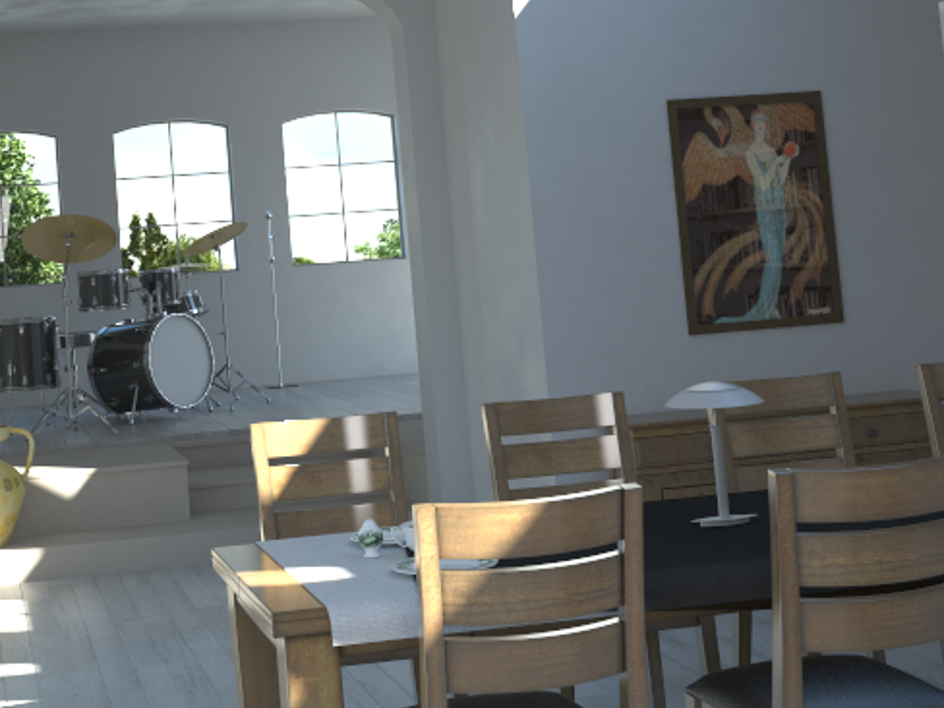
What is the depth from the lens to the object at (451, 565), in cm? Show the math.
Edge pixels: (393, 565), (495, 568)
Real size across the view ≈ 24.2 cm
Size in pixels = sqrt((495 - 393)^2 + (568 - 565)^2) = 102 px
Focal length ≈ 1720 px
Depth = focal length * real size / size in pixels = 1720 * 24.2 / 102 = 408.1 cm
